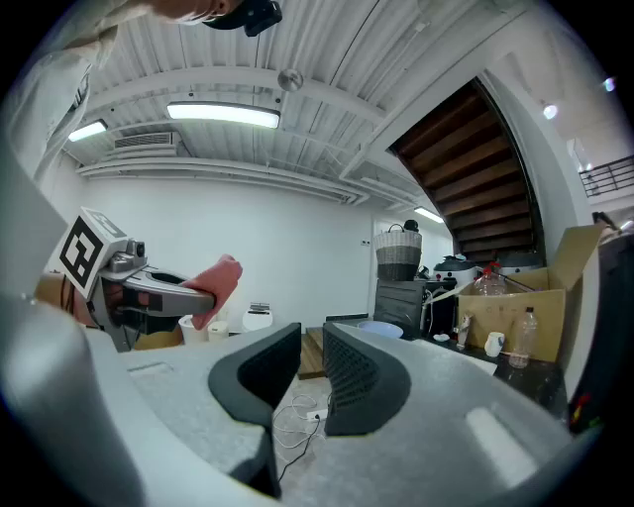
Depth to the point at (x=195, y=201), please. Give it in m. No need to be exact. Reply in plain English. It's about 2.0 meters away.
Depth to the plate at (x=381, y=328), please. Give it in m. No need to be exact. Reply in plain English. It's about 0.8 meters away.
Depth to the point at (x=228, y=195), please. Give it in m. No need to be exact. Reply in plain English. It's about 2.2 meters away.
